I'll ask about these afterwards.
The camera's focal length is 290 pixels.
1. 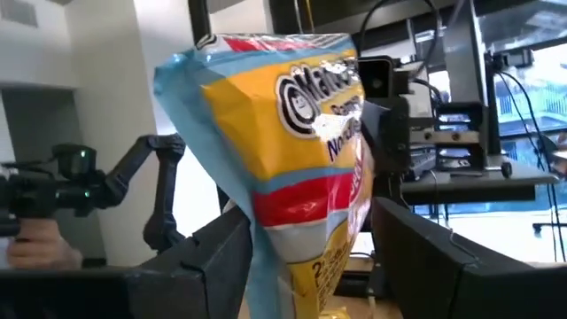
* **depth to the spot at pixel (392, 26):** 3.1m.
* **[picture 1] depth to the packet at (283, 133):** 0.1m.
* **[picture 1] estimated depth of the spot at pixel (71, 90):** 3.3m.
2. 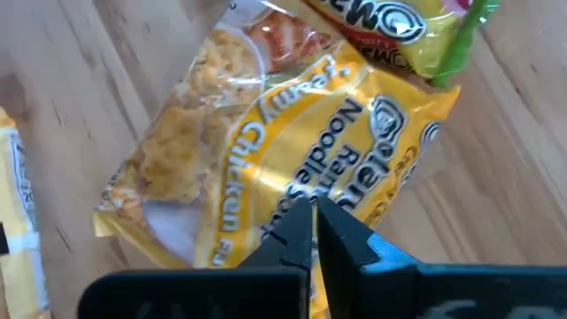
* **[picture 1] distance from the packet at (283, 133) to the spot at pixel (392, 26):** 3.5m.
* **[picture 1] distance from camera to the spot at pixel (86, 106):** 3.2m.
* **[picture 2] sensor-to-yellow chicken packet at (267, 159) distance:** 0.1m.
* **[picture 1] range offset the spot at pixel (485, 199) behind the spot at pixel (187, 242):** 0.7m.
